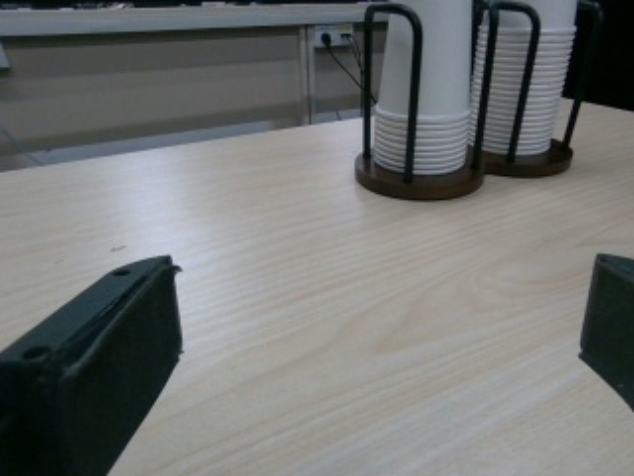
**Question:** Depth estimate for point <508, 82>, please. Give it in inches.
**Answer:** 13.1 in

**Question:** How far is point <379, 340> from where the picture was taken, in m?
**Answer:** 0.188 m

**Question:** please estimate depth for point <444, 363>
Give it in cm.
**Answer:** 17.4 cm

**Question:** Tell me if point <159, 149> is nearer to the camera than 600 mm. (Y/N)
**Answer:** Y

